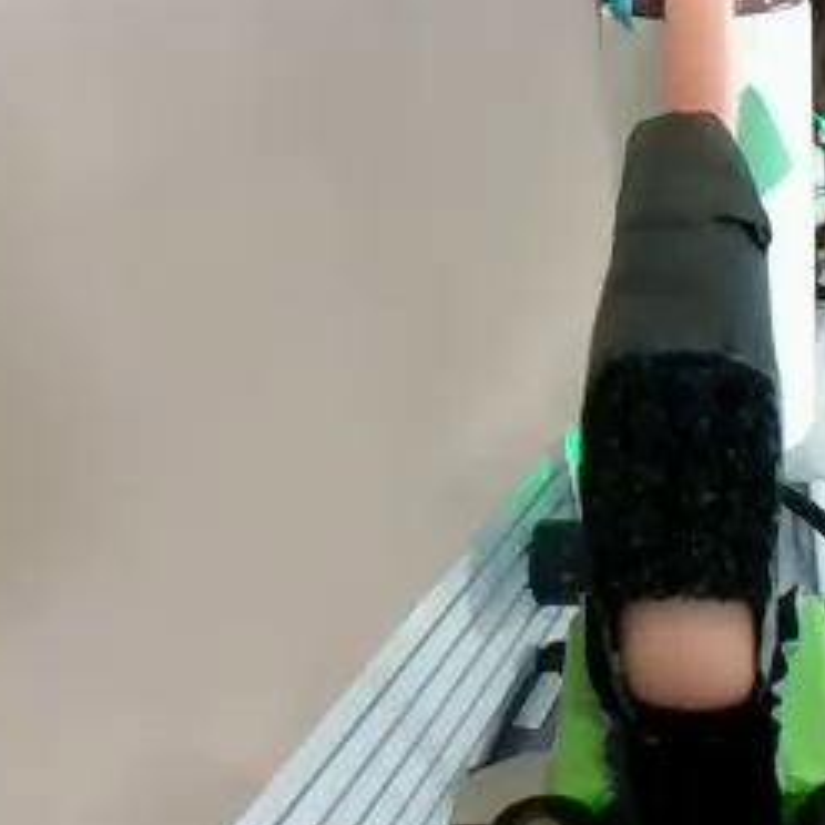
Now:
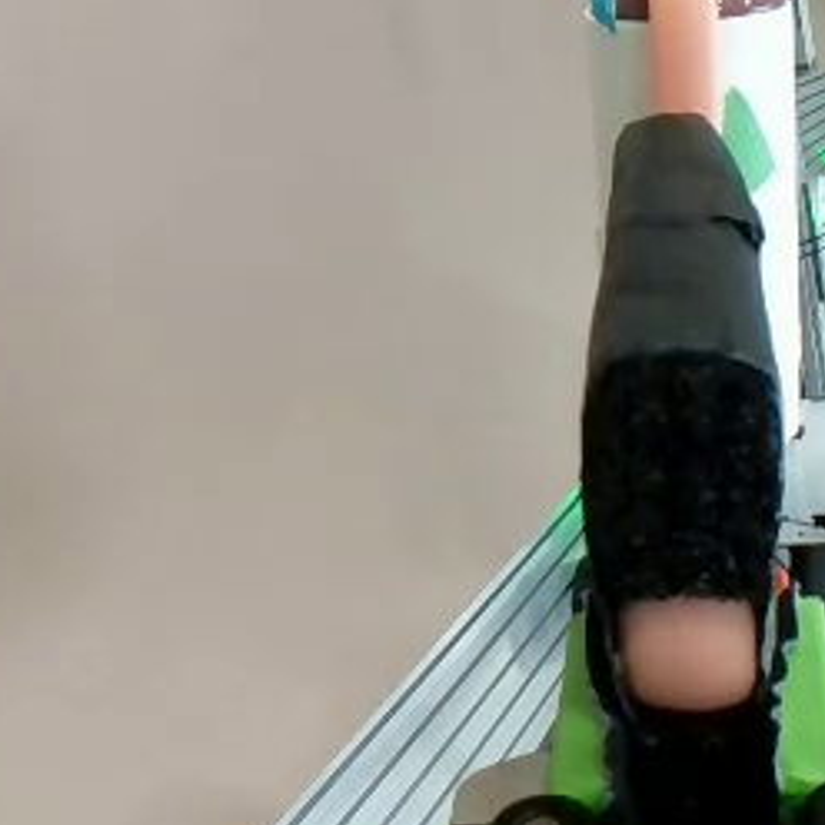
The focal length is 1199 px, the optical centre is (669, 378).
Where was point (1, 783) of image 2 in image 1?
out of view
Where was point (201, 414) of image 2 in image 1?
[185, 380]
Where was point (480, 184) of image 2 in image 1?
[459, 147]
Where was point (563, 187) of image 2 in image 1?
[537, 152]
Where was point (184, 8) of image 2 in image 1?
out of view
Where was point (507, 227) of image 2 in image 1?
[483, 191]
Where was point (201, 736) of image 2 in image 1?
[182, 712]
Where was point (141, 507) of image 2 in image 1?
[125, 477]
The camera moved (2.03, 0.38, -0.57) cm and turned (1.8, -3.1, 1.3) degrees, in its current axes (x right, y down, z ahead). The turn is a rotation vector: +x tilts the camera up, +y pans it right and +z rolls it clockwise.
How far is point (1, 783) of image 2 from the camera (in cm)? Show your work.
Match in image 1: out of view, so can't triangulate
Depth by eye ≈ 29.1 cm
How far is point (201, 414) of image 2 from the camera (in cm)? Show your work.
Match in image 1: (185, 380)
Lens distortion: too large to triangulate
Depth by eye ≈ 39.3 cm
